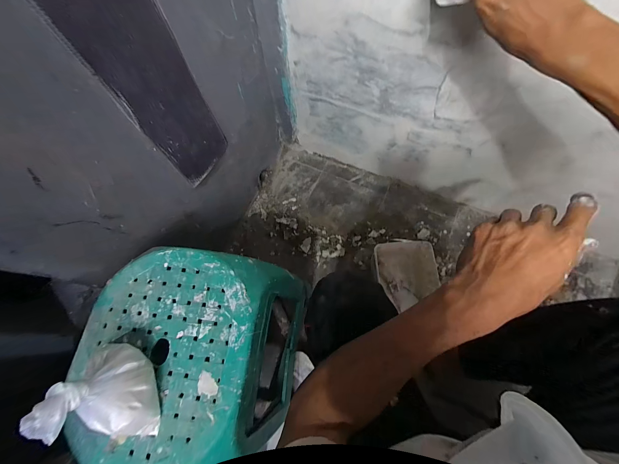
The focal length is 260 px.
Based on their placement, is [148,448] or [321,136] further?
[321,136]

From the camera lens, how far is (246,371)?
0.37 meters

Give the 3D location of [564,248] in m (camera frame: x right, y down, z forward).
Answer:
(0.235, 0.015, 0.243)

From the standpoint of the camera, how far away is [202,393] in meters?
0.35

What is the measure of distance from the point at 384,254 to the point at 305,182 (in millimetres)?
390

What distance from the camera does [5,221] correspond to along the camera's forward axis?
310mm

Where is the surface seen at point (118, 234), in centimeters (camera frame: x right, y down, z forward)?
(-34.5, 0.5, 47.9)

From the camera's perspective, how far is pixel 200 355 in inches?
14.50

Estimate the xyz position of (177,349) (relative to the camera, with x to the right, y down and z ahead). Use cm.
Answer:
(-18.6, 16.5, 37.3)

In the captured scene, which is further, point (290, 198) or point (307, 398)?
point (290, 198)

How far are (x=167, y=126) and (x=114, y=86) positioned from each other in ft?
0.35

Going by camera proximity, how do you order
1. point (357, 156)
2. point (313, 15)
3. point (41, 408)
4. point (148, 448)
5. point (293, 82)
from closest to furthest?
point (41, 408)
point (148, 448)
point (313, 15)
point (293, 82)
point (357, 156)

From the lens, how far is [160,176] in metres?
0.56

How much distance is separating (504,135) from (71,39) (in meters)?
0.82

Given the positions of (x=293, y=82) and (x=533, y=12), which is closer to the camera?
(x=533, y=12)

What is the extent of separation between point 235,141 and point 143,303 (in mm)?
464

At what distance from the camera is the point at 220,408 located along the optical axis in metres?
0.34

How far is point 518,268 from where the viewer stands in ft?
0.83

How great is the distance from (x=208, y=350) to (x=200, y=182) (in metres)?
0.40

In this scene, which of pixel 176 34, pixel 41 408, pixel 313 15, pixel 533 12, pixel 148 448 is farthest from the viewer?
pixel 313 15

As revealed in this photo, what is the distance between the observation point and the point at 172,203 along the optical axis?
606mm

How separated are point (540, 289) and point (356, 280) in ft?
0.71

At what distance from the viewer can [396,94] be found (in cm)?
65.9
